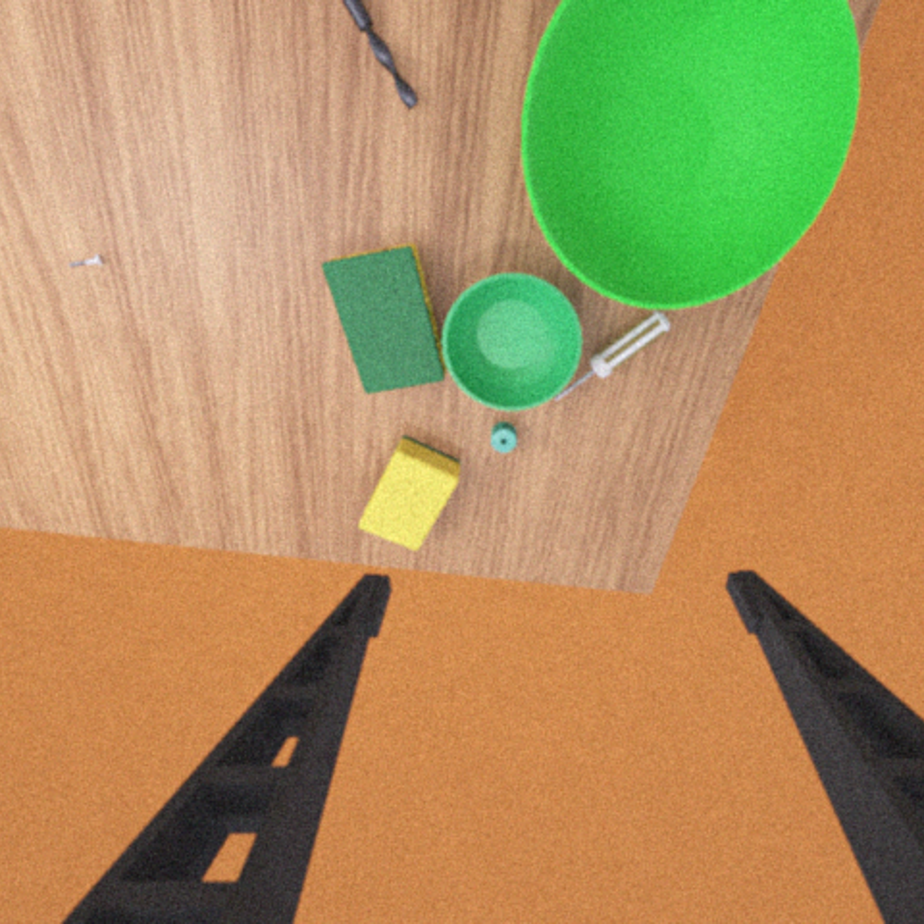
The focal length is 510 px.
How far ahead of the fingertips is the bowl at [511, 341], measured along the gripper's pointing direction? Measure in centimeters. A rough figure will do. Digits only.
30
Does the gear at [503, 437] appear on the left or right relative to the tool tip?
left
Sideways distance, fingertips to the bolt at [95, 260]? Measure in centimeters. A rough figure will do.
31 to the left
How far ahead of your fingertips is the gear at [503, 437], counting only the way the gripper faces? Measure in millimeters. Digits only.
284
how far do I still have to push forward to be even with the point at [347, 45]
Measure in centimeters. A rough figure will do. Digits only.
30
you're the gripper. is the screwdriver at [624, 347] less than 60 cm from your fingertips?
Yes.
